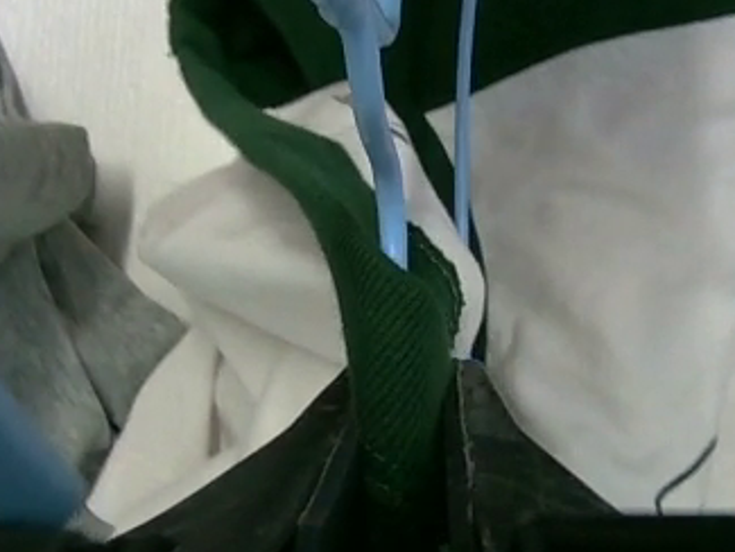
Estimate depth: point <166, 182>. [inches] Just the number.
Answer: 12.0
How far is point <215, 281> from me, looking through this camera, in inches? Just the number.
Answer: 9.8
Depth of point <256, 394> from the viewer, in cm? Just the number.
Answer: 25.9
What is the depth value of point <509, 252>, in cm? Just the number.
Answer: 24.4
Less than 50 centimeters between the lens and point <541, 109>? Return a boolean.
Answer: True
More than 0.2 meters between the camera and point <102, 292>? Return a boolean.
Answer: True
